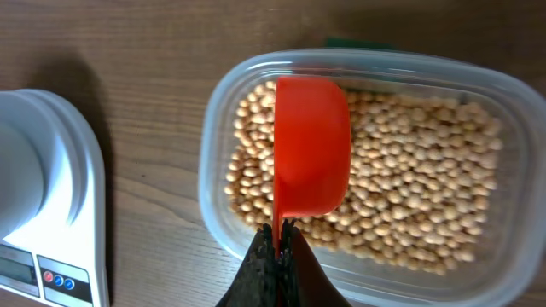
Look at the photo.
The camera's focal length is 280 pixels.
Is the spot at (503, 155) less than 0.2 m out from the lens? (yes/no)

yes

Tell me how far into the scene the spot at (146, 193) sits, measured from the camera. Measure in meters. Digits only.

0.255

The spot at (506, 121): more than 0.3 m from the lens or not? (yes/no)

no

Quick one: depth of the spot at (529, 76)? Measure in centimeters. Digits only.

16.7

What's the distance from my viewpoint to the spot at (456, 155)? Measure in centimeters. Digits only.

14.2

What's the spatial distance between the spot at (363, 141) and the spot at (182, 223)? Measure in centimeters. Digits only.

17.4

